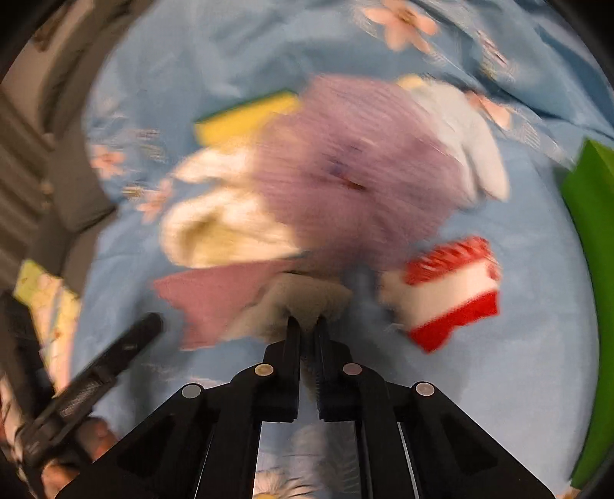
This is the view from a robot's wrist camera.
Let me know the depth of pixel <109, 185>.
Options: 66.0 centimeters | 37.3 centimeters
37.3 centimeters
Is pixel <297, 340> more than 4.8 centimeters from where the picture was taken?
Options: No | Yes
Yes
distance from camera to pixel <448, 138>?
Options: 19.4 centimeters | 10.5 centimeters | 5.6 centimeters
10.5 centimeters
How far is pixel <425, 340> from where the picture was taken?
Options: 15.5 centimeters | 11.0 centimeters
11.0 centimeters
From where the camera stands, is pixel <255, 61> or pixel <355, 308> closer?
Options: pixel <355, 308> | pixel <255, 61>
pixel <355, 308>
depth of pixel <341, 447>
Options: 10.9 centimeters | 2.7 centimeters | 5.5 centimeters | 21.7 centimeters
10.9 centimeters
